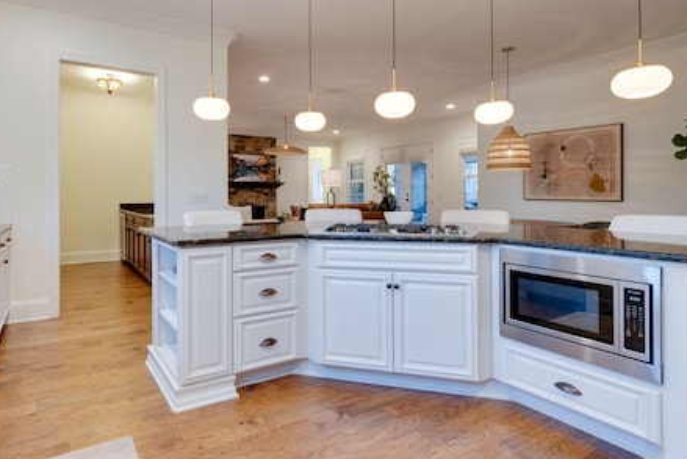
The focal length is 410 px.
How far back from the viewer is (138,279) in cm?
498

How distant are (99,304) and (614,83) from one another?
4.39m

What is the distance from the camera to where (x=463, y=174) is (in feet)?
28.9

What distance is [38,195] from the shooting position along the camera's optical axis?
3.13m

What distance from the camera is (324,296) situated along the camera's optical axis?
2497 mm

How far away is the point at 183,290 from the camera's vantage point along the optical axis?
6.87 ft

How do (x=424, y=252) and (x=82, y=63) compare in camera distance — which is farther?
(x=82, y=63)

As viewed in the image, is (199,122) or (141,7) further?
(199,122)

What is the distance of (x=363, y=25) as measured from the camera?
4027 mm

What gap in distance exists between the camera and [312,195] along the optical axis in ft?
38.1

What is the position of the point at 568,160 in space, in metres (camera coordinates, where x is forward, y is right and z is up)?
(5.65, 2.78, 0.91)

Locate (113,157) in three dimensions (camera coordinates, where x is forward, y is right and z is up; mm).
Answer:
(6185, -3776, 1178)

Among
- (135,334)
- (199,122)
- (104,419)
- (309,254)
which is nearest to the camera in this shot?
(104,419)

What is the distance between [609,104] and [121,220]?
6.88 meters

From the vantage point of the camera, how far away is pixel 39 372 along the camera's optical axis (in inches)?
93.6

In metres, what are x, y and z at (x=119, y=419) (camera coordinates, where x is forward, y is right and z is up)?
(2.00, -1.12, -0.94)

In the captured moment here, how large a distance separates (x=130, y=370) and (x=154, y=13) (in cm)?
305

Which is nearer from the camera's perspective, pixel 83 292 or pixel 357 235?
pixel 357 235

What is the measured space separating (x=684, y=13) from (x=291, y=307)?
4.46 meters

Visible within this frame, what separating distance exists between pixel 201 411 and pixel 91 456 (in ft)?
1.77

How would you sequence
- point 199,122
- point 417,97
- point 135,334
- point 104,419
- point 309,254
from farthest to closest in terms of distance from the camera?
point 417,97 → point 199,122 → point 135,334 → point 309,254 → point 104,419

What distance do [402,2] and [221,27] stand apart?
1745 mm

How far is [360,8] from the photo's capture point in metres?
3.64
